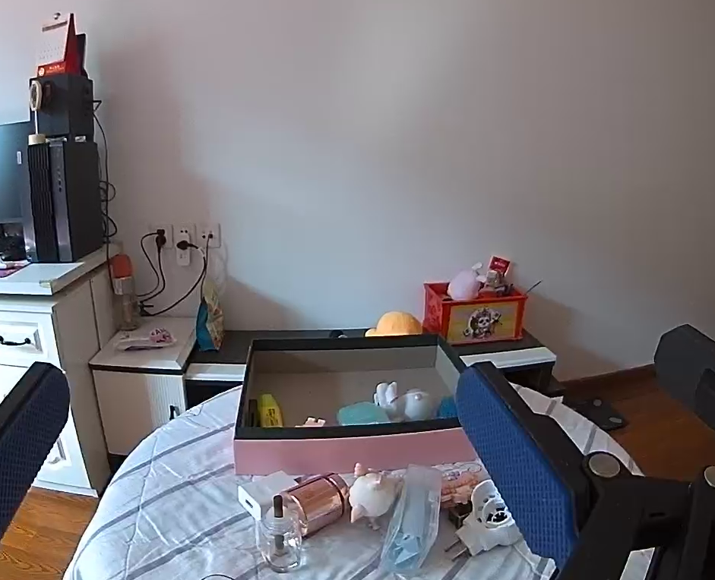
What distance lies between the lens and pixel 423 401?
53.7cm

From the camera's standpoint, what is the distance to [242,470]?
0.454 m

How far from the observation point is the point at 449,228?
1691 mm

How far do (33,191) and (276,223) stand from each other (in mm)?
822

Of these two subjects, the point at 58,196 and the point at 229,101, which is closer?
the point at 58,196

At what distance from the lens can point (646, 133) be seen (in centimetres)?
173.3

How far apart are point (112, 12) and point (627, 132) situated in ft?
7.038

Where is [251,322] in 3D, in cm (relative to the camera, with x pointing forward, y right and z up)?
(167.0, -38.2, -12.0)

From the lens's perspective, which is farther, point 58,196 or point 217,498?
point 58,196

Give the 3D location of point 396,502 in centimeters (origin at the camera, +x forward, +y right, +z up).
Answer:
(38.4, 4.1, -18.7)

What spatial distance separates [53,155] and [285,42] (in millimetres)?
866

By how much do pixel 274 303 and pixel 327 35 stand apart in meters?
0.975

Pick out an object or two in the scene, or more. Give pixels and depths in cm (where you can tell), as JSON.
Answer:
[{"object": "small glass bottle", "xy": [281, 537]}, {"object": "teal case", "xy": [361, 414]}, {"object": "rose-gold cylinder", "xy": [319, 496], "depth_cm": 38.1}, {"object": "yellow highlighter", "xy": [267, 408], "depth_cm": 55.5}, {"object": "clear blue pouch", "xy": [410, 521]}, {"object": "white plug", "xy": [486, 517], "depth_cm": 37.4}]

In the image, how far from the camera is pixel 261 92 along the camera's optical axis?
4.823 ft

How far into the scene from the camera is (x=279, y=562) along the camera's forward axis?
339mm

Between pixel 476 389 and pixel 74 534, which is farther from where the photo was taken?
pixel 74 534

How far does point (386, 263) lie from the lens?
5.534ft

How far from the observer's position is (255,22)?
1403 mm
